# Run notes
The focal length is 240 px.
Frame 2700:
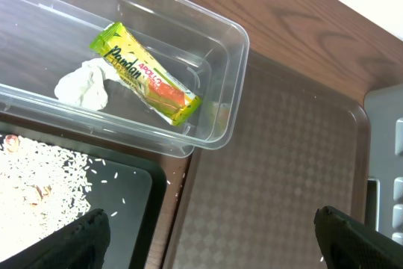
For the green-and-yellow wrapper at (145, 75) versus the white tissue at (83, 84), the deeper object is the green-and-yellow wrapper.
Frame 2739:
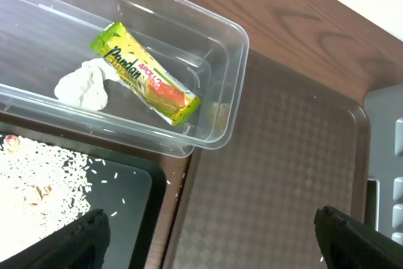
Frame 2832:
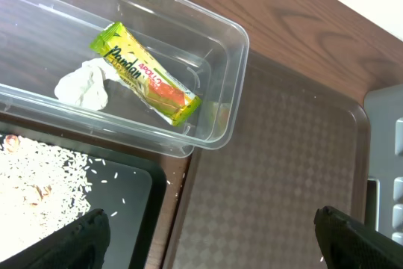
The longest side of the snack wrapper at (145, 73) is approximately 13.6 centimetres.
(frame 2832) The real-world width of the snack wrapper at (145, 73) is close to 4.5 centimetres.
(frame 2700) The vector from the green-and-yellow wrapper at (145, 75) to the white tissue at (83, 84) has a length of 7.0 centimetres.
